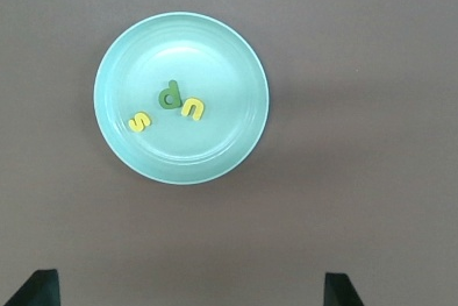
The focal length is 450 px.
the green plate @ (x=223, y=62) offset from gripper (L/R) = Right by 1.2 centimetres
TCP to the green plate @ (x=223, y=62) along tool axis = 37.3 centimetres
